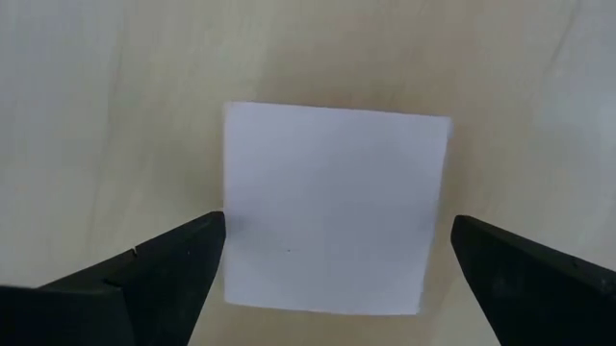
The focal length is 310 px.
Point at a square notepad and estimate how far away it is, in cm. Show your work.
Location: (334, 169)
Edge pixels: (224, 203), (436, 218)
Size in pixels = sqrt((436 - 224)^2 + (218 - 203)^2) = 213 px
True size: about 8.2 cm
Distance = focal length * true size / size in pixels = 310 * 8.2 / 213 = 11.9 cm
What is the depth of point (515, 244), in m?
0.079
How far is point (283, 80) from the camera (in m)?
0.110
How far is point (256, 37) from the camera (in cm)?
10.7
